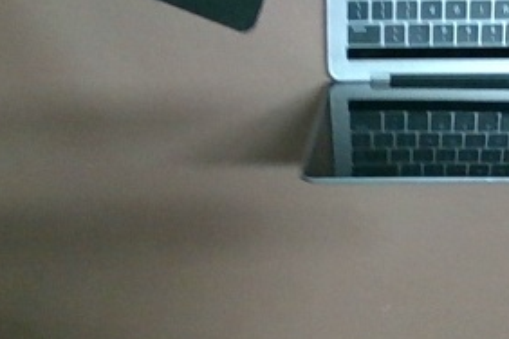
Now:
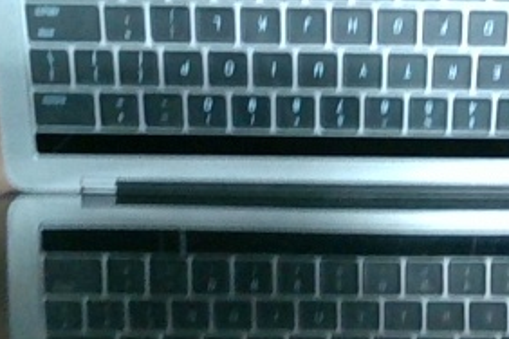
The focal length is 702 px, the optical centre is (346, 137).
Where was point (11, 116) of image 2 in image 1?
[334, 38]
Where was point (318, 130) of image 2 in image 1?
[504, 43]
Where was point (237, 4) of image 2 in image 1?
out of view
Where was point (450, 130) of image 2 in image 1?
out of view
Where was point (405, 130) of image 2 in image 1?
out of view
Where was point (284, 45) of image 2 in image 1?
out of view
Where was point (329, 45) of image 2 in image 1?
out of view
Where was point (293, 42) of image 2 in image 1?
out of view
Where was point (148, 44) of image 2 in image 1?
out of view
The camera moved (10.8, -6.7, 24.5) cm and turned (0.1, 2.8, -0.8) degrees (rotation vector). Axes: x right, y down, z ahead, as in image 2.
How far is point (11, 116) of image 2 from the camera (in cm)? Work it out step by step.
In image 1: (334, 38)
Lens distortion: small
Corrected for the turn = (334, 38) rotated by (-0.1, -2.8, 0.8) degrees = (301, 39)
Shift in x = 301 - 11 = 290 px
Pixels from centre = 301 - 346 = -45 px
Depth = (focal length * move right - pixels from centre * move ahead) / shift = (702 * 10.8 - (-45) * 24.5) / 290 = (7581.6 - (-1102.5)) / 290 = 8684.1 / 290 = 29.9 cm
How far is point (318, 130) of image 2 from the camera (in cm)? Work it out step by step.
In image 1: (504, 43)
Lens distortion: small
Corrected for the turn = (504, 43) rotated by (-0.1, -2.8, 0.8) degrees = (470, 47)
Shift in x = 470 - 318 = 152 px
Pixels from centre = 470 - 346 = 124 px
Depth = (focal length * move right - pixels from centre * move ahead) / shift = (702 * 10.8 - 124 * 24.5) / 152 = (7581.6 - 3038) / 152 = 4543.6 / 152 = 29.9 cm
